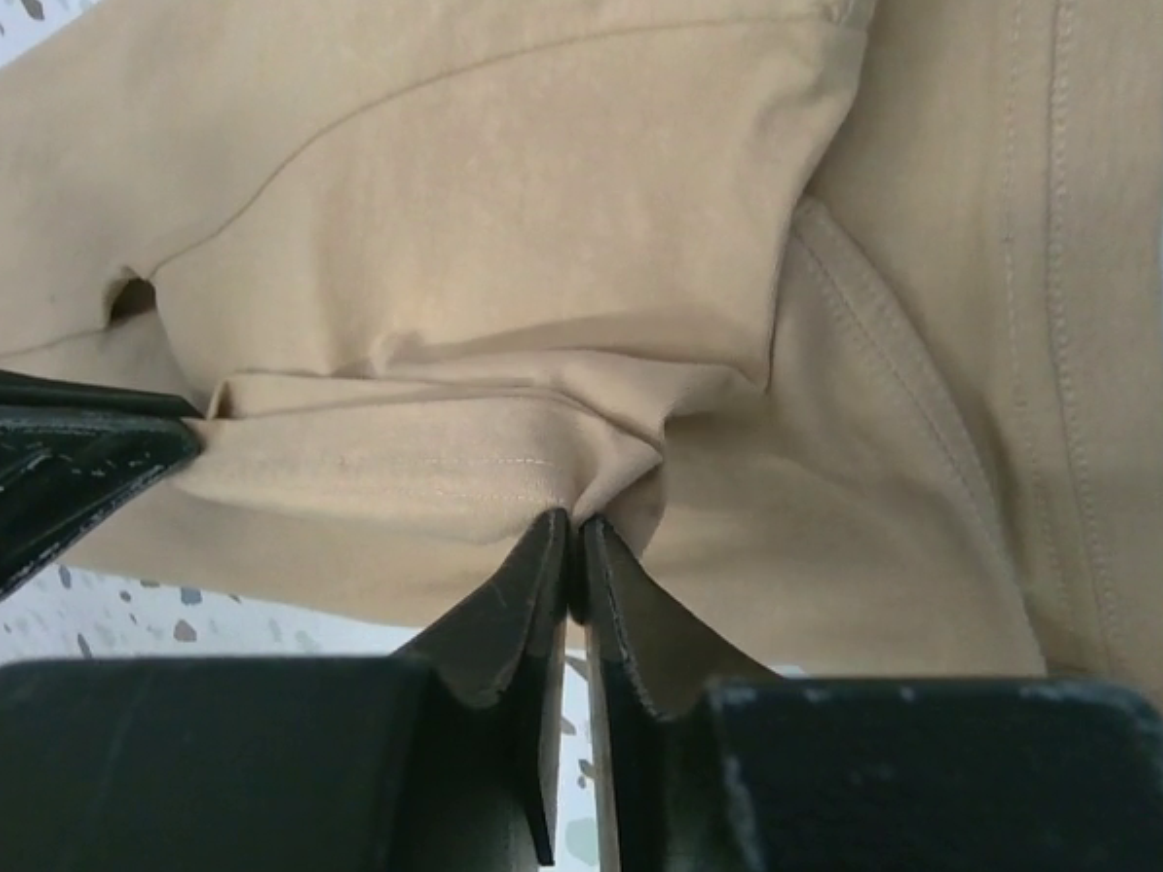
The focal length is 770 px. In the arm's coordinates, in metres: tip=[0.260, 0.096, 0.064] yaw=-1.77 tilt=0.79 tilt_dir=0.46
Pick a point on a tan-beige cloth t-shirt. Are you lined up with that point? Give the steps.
Tan-beige cloth t-shirt: pixel (489, 240)
Where the gripper would land if lowered straight down: (656, 476)
Error right in the image ≈ -0.044 m
Error up in the image ≈ 0.053 m
Image right, in the arm's axes = (cos(yaw), sin(yaw)) = (cos(-1.77), sin(-1.77)) = (-0.198, -0.980)
Image up, in the arm's axes = (-sin(yaw), cos(yaw)) = (0.980, -0.198)
Move = error right × image right + error up × image up = -0.044 × (-0.198, -0.980) + 0.053 × (0.980, -0.198) = (0.061, 0.033) m
Target = tip + move = (0.260, 0.096) + (0.061, 0.033) = (0.321, 0.129) m
Distance to move = √(0.061² + 0.033²) = 0.069 m
Lined up (within 0.02 m)? 0.069 ≥ 0.02, so no
